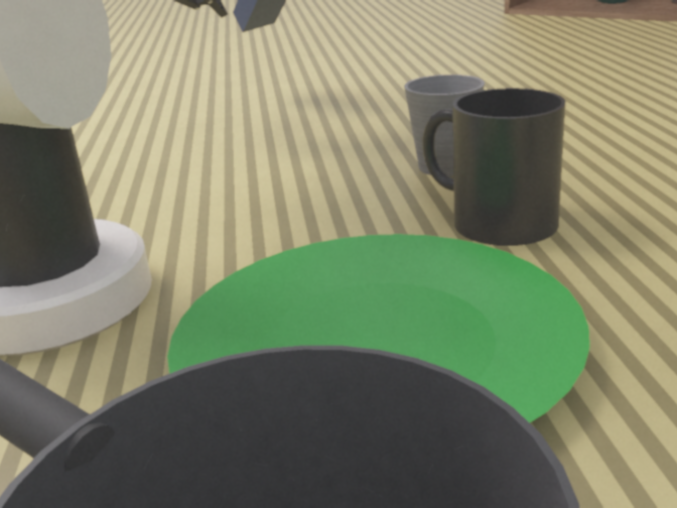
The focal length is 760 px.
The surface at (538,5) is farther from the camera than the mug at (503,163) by 909 mm.
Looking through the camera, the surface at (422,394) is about 277 mm away.
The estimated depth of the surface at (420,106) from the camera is 671 mm.
